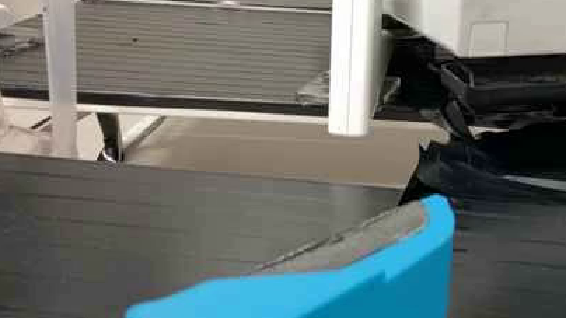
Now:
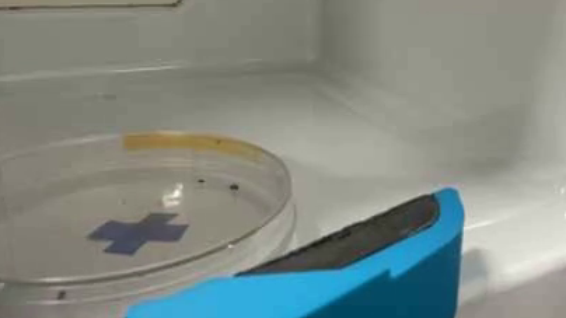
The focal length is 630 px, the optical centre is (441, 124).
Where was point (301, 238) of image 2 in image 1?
out of view
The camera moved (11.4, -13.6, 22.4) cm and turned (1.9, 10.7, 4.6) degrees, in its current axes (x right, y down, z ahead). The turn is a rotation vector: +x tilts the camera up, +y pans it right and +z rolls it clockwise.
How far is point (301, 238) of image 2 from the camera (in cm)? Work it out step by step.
Same point in image 1: out of view, so can't triangulate
Depth by eye ≈ 20.9 cm
